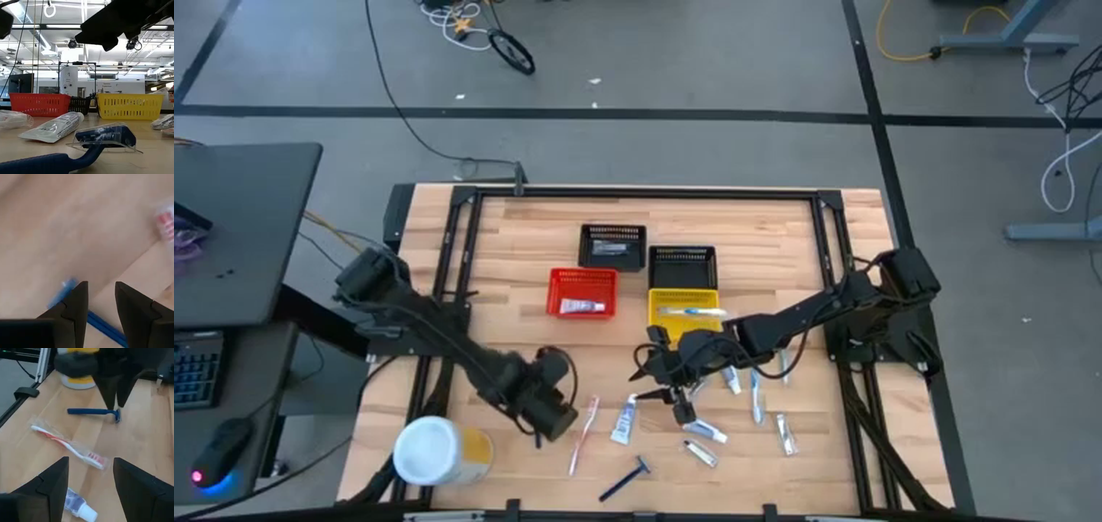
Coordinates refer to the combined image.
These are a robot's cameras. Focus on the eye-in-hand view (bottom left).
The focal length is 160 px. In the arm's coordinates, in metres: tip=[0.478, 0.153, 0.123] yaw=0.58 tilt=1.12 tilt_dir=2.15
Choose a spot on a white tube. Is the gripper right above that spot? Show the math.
White tube: at (77, 506)
Going straight down, the gripper lands at: (88, 514)
Error right in the image ≈ -0.015 m
Error up in the image ≈ 0.010 m
Image right, in the arm's axes = (cos(yaw), sin(yaw)) = (cos(0.58), sin(0.58)) = (0.836, 0.548)
Image up, in the arm's axes = (-sin(yaw), cos(yaw)) = (-0.548, 0.836)
Move = error right * image right + error up * image up = -0.015 * (0.836, 0.548) + 0.010 * (-0.548, 0.836) = (-0.018, 0.000) m
Goal = tip + move = (0.478, 0.153) + (-0.018, 0.000) = (0.460, 0.153) m
Distance to move = sqrt((-0.018)^2 + 0.000^2) = 0.018 m
Lined up (within 0.02 m)? 0.018 < 0.02, so yes
